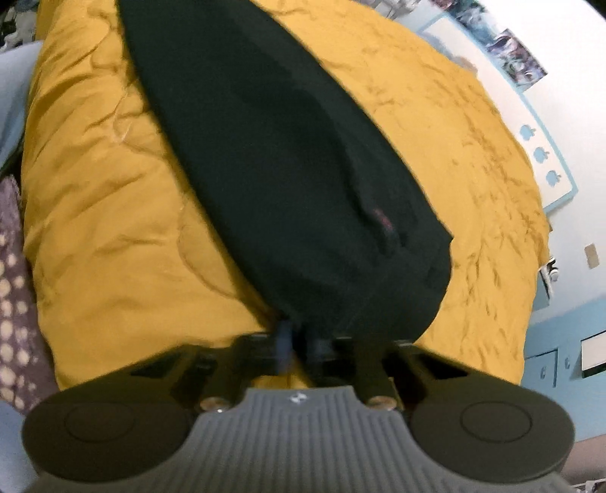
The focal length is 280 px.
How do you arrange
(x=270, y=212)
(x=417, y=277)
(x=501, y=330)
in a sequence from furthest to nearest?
(x=501, y=330) → (x=417, y=277) → (x=270, y=212)

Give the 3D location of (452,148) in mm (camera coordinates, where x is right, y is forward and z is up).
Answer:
(386, 623, 269)

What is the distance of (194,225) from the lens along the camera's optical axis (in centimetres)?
14.4

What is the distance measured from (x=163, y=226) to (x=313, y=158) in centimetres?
12.8

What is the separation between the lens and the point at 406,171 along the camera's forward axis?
370 mm

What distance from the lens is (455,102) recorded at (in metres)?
1.019

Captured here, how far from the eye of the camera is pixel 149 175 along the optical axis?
0.450ft

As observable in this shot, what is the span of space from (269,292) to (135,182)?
0.096 metres

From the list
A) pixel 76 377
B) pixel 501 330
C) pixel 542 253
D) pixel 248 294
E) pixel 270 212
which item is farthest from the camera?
pixel 542 253

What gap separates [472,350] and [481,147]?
39.52 inches

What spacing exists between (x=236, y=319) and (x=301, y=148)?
5.45 inches

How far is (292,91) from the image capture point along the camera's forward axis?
22.1 cm

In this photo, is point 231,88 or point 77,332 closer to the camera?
point 77,332

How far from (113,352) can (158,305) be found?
0.110ft

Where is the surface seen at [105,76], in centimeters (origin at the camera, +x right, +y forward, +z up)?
(-14.4, 13.9, 12.9)

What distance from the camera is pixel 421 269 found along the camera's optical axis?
0.819ft

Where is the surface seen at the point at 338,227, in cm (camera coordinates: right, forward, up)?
(2.6, 20.0, 1.8)

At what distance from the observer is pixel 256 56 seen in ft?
0.745

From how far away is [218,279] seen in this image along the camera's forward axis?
141mm

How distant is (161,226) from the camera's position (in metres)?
0.134

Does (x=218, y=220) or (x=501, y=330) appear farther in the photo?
(x=501, y=330)

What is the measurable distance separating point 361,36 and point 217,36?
71.6 cm
